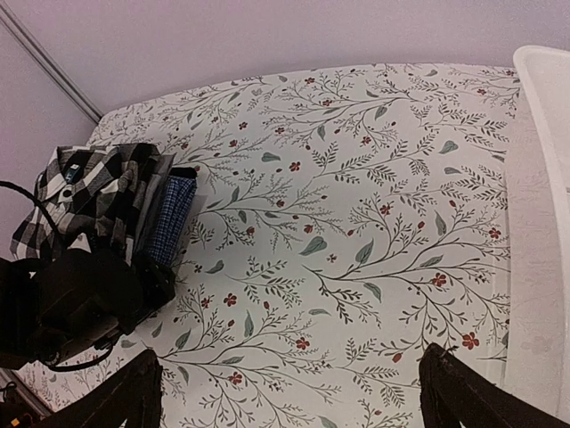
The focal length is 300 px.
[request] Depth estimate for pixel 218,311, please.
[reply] 35.4 cm
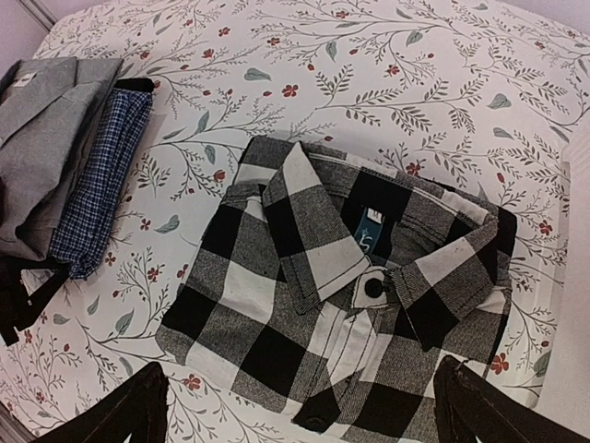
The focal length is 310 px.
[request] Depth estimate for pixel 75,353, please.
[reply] 25.8 cm
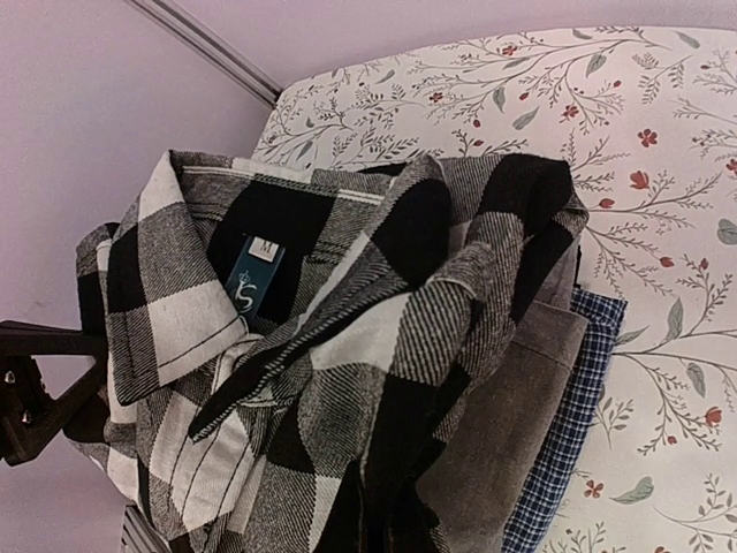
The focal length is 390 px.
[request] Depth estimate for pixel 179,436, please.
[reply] 12.0 cm
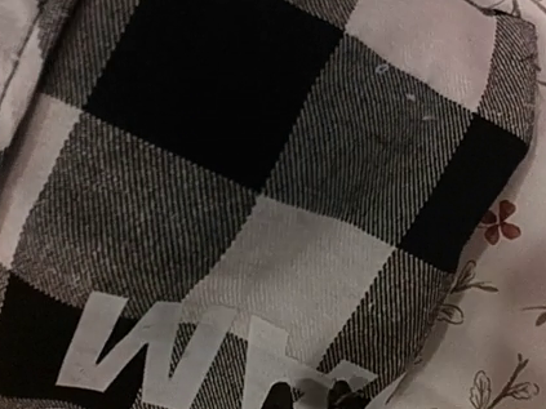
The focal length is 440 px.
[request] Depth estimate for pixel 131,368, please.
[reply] 9.4 cm
